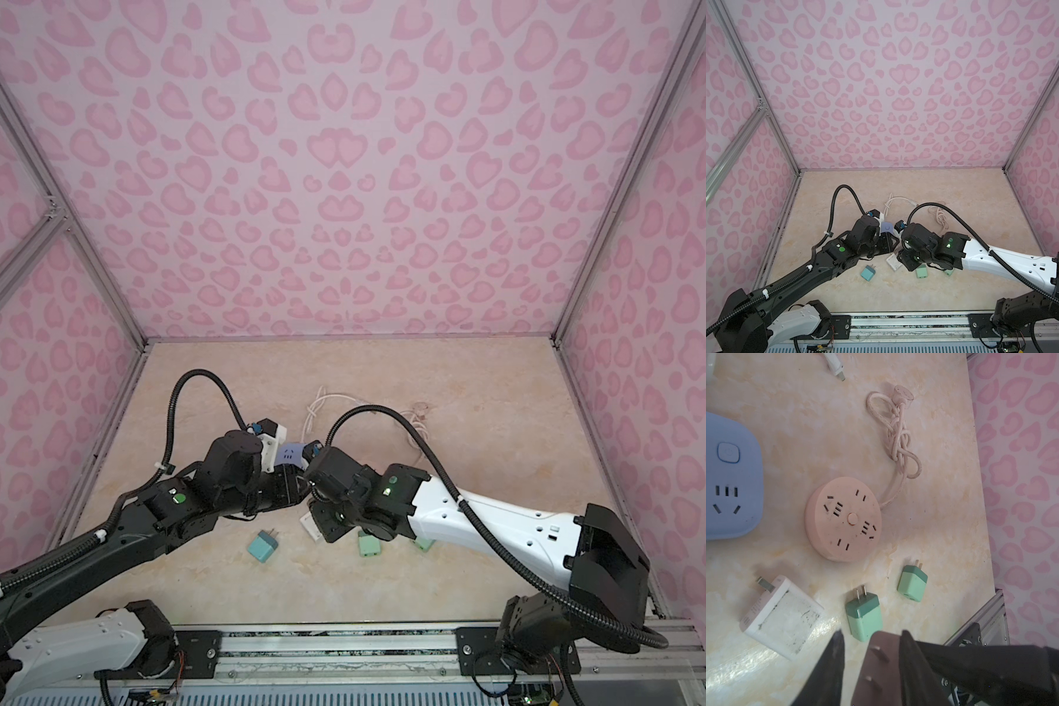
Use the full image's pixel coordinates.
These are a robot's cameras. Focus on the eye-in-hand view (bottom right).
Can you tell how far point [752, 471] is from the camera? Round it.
17 centimetres
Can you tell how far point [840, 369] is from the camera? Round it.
26 centimetres
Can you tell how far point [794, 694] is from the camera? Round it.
21 centimetres
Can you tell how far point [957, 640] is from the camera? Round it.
44 centimetres
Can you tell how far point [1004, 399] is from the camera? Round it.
60 centimetres
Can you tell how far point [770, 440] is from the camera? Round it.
21 centimetres
